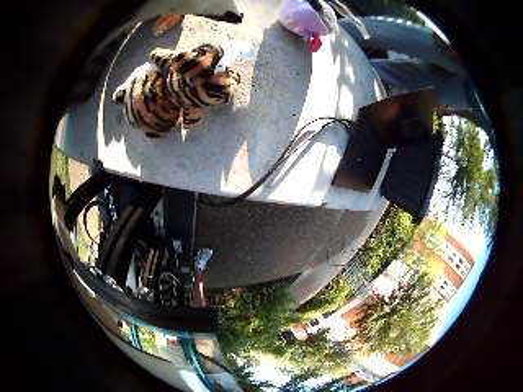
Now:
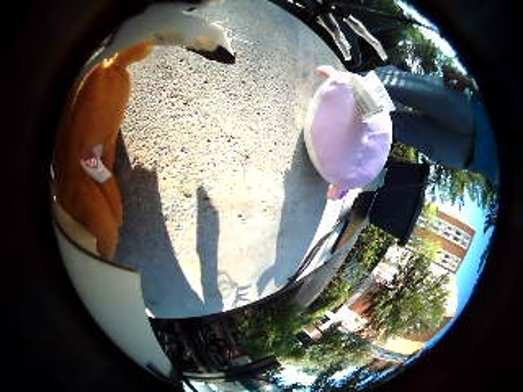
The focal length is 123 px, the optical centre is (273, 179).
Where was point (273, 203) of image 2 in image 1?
[253, 38]
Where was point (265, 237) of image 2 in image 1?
[241, 60]
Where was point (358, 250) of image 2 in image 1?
[364, 255]
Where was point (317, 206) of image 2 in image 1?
[300, 70]
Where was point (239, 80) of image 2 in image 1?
out of view
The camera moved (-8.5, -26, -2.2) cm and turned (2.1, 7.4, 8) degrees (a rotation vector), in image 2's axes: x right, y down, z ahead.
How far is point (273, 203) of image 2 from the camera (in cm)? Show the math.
Same point in image 1: (253, 38)
Lens distortion: too large to triangulate
Depth ≈ 15.3 cm
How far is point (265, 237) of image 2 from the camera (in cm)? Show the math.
Same point in image 1: (241, 60)
Lens distortion: too large to triangulate
Depth ≈ 16.4 cm
